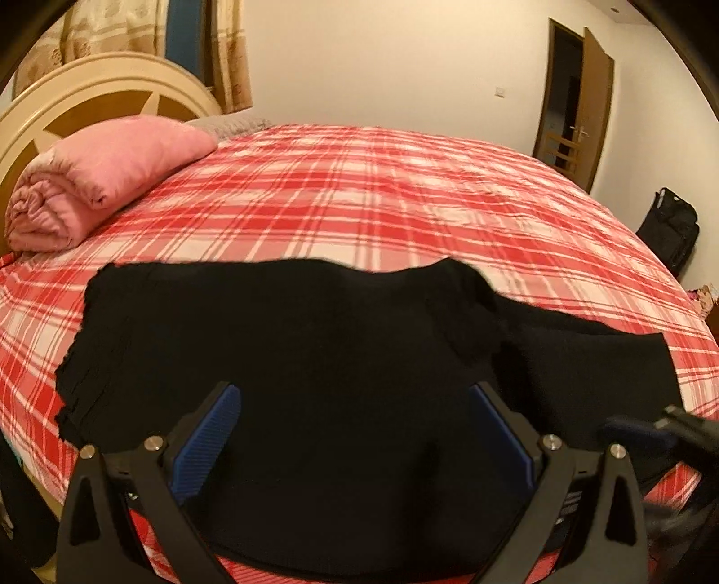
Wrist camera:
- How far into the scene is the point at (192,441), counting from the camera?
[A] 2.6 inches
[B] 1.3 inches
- [A]
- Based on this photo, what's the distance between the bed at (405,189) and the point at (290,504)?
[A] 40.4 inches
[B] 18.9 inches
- [B]
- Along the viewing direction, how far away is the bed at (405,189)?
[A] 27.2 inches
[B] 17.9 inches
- [B]
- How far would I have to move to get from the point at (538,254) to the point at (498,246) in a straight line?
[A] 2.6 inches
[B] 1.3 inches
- [A]
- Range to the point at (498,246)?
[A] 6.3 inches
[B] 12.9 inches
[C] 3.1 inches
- [B]
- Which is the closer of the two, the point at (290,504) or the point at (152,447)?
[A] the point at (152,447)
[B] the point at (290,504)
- [A]
